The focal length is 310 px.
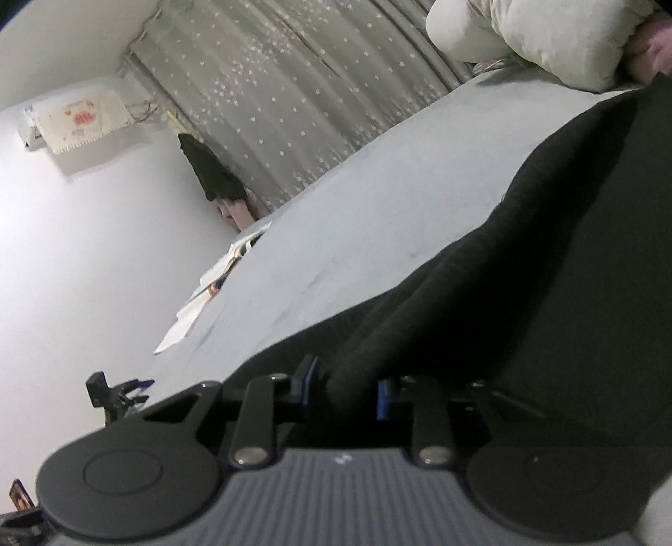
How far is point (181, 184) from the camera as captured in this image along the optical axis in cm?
208.4

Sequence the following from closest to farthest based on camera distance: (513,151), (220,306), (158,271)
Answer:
(513,151)
(220,306)
(158,271)

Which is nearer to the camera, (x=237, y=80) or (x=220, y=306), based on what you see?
(x=220, y=306)

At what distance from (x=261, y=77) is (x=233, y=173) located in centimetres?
82.8

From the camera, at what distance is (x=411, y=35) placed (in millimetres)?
1493

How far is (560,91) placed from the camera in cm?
31.7

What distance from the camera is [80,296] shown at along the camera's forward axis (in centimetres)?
124.3

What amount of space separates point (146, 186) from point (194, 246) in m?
0.594

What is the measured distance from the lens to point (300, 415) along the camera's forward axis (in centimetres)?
9.0

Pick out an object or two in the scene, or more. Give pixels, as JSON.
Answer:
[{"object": "black garment", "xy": [525, 315]}]

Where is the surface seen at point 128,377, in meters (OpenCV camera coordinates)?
(-1.133, 0.464, 1.320)

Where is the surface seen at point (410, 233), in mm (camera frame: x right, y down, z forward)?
(68, -56, 305)

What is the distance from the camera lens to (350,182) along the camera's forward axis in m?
0.749

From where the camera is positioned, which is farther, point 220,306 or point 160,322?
point 160,322

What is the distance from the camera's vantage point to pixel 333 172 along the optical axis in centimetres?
113.3

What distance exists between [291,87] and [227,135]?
0.659 m

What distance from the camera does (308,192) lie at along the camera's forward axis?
45.01 inches

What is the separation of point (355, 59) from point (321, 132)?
1.972ft
